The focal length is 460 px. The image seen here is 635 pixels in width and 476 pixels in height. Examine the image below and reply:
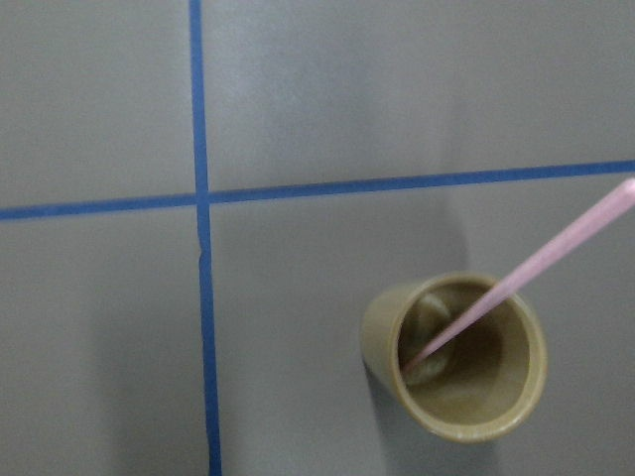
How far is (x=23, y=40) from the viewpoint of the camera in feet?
1.249

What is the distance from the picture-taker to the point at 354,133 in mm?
379

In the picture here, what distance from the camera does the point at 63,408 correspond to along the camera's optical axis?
0.347m

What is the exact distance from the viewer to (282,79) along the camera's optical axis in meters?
0.383

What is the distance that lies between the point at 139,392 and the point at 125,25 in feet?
0.984

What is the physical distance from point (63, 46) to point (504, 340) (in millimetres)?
411

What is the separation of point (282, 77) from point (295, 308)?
0.191 meters

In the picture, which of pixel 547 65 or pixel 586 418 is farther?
pixel 547 65

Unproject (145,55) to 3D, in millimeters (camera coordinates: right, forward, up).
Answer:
(-145, 382, 151)

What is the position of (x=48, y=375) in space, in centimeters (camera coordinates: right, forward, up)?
(-20.7, 34.9, -10.6)

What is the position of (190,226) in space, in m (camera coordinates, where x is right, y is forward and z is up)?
(-0.103, 0.366, 0.008)

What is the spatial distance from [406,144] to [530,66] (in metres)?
0.129

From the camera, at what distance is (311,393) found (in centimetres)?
35.4

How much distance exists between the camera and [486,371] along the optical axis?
30.5 centimetres

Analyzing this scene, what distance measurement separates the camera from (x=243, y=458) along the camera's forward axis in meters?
0.346

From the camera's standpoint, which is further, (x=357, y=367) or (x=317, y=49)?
(x=317, y=49)

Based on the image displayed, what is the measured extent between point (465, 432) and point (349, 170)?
21.0cm

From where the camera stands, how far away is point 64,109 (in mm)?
374

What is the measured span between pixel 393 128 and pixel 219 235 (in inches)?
6.59

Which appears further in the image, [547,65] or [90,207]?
[547,65]

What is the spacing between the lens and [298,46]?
38.7cm
